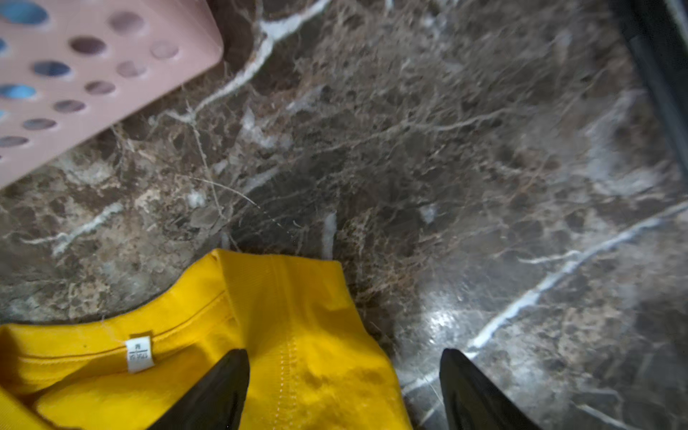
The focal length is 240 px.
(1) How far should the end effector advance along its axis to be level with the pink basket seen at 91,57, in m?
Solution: Approx. 0.022 m.
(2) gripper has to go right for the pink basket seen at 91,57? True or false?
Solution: false
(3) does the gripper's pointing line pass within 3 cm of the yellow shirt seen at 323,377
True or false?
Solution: true
